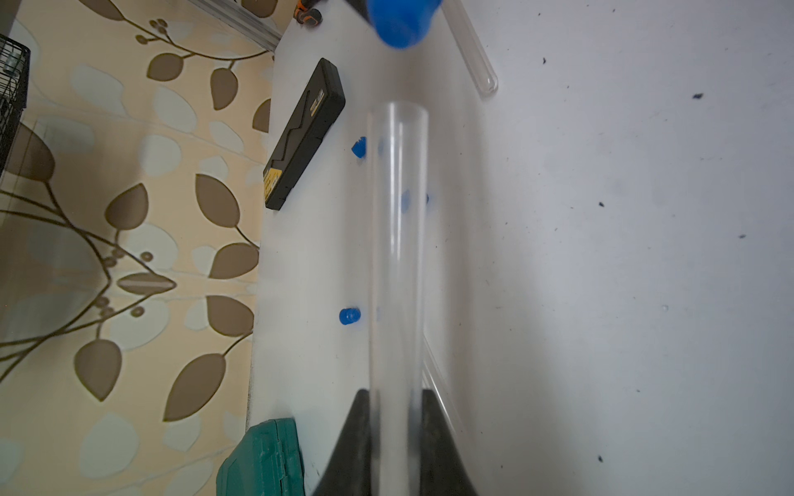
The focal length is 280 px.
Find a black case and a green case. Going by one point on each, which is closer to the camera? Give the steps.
Black case: at (321, 104), depth ≈ 38.4 cm
Green case: at (263, 467), depth ≈ 31.3 cm
Compare the depths: 31.3 < 38.4
Answer: green case
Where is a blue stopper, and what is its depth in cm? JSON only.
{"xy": [351, 314], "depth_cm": 29.3}
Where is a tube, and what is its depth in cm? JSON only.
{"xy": [395, 385], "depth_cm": 7.8}
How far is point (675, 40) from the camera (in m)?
0.14
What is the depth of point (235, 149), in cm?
62.3
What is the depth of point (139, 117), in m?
0.52
